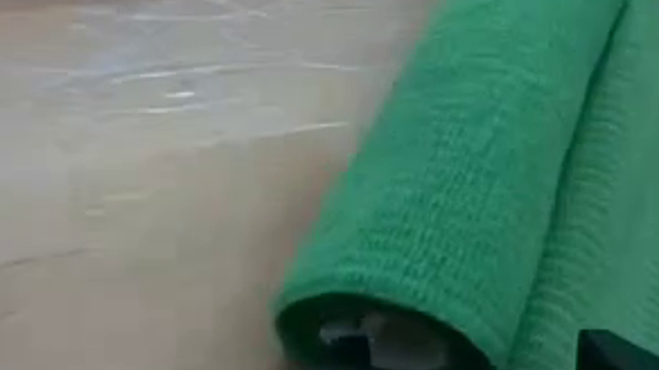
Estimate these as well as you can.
How far away from the viewer does the point at (373, 314) sit?
Answer: About 0.11 metres
The point at (463, 109) to the point at (592, 71), how far?
Answer: About 0.04 metres
Tell me: the point at (463, 109) or the point at (592, 71), which is nearer the camera?
Answer: The point at (463, 109)
